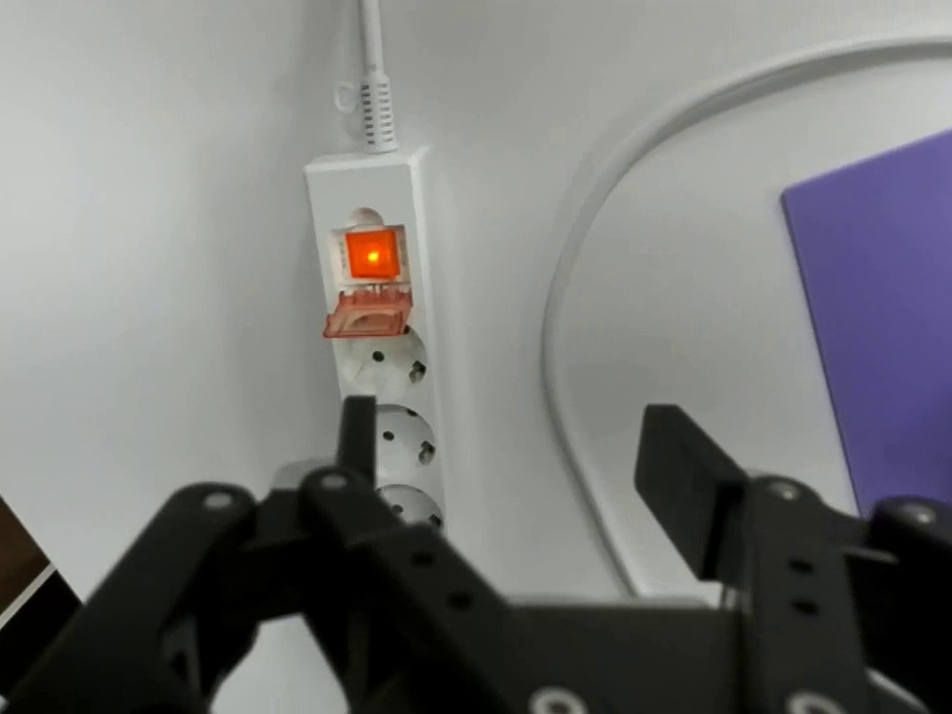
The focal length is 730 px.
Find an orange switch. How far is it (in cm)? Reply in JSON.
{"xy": [369, 244], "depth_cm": 30.2}
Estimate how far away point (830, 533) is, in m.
0.12
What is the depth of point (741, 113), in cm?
29.0
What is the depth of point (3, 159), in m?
0.37
